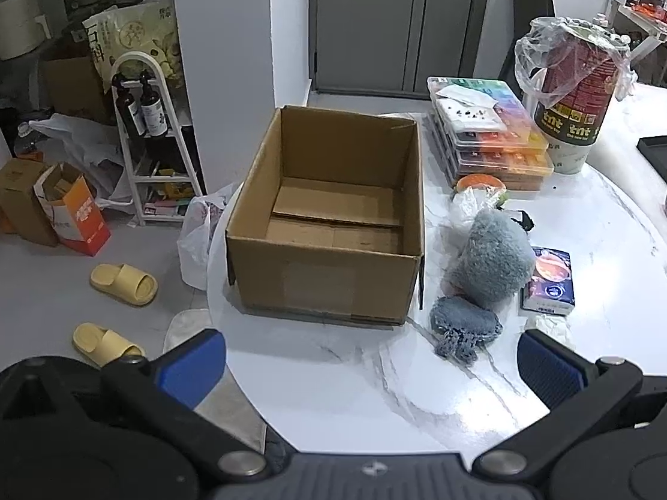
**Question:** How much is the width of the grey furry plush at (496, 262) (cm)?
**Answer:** 6.5

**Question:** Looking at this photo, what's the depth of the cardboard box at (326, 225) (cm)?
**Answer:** 48.5

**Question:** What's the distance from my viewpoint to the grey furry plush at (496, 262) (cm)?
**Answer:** 38.1

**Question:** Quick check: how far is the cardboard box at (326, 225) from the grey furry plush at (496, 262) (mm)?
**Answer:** 193

